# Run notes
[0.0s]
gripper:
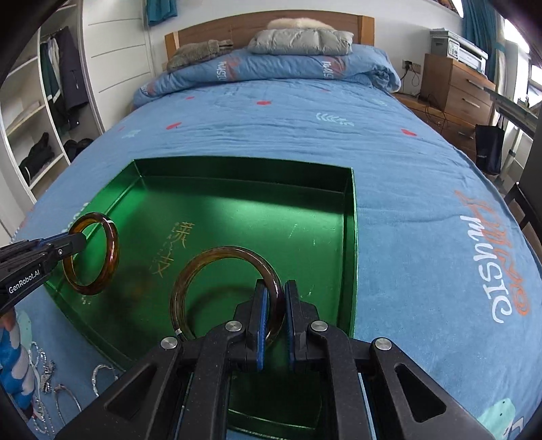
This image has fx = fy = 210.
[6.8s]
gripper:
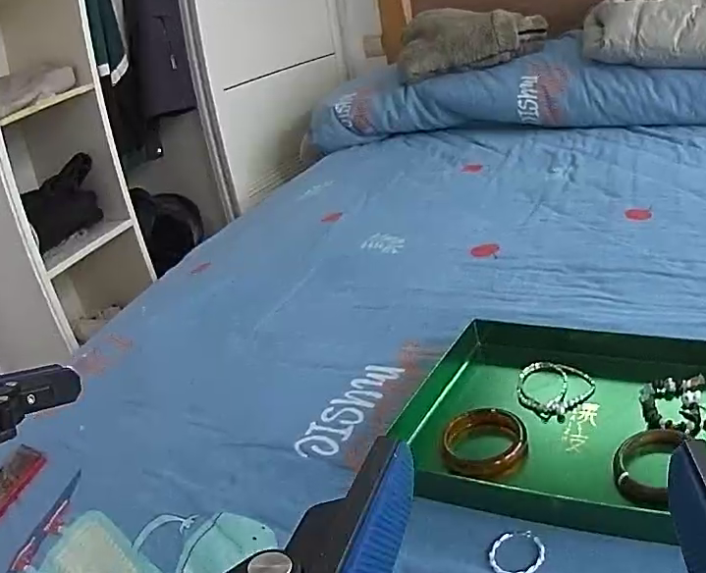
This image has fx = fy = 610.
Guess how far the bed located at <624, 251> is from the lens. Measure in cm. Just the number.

75.0

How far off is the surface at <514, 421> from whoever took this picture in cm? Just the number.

49.8

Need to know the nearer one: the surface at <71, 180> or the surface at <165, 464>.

surface at <165, 464>

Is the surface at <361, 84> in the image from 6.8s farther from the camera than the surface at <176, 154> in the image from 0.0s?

yes

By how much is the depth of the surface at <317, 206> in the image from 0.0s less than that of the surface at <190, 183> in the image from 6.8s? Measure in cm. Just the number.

166.5

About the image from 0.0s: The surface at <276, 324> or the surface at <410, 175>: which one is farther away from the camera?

surface at <410, 175>

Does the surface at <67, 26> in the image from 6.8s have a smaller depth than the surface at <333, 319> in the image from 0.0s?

no

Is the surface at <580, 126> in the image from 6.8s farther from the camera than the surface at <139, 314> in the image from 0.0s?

yes

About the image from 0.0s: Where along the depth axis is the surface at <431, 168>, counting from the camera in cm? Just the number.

26.6

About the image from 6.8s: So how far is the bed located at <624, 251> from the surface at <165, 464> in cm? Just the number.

63.1

